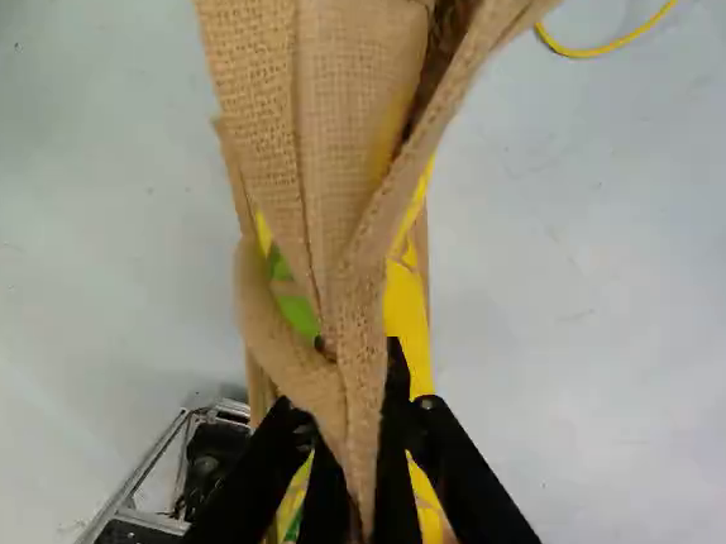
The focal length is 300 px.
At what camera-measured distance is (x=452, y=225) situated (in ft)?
2.011

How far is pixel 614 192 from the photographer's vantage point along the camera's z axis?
23.68 inches

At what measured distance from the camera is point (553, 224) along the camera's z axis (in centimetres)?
61.6

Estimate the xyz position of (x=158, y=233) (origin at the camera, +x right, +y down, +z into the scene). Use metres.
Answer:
(-0.412, -0.077, 0.601)

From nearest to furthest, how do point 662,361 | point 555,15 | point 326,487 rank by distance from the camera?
point 326,487
point 555,15
point 662,361

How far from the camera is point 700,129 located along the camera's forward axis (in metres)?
0.571

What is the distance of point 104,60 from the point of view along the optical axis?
521 millimetres

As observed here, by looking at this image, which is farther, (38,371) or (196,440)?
(38,371)

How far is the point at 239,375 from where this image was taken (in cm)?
68.1

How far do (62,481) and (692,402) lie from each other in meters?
1.636

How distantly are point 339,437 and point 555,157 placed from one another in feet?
2.190

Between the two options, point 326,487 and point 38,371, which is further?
point 38,371

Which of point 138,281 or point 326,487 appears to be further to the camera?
point 138,281

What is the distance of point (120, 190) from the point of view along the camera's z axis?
0.578m

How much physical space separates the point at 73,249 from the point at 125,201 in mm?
160

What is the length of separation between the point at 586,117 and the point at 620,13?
174 mm

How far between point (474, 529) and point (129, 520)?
50.1 centimetres

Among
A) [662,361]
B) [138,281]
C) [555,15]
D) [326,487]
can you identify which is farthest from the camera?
[662,361]

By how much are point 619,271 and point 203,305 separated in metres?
0.891

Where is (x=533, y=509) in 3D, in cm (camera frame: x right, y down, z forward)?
(46.6, 65.0, 80.6)

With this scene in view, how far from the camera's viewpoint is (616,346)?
687 millimetres

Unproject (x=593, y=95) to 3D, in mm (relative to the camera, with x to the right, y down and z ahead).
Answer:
(422, -322, 556)

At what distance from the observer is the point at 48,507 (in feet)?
2.507
